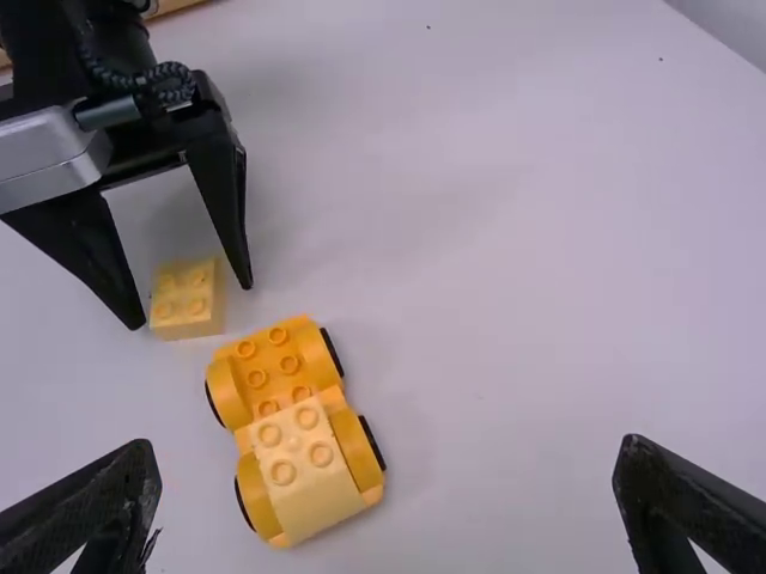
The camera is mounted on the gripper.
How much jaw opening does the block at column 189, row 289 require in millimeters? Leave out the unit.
36
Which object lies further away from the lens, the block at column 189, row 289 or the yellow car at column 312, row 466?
block
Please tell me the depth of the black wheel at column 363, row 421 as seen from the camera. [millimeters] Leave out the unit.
208
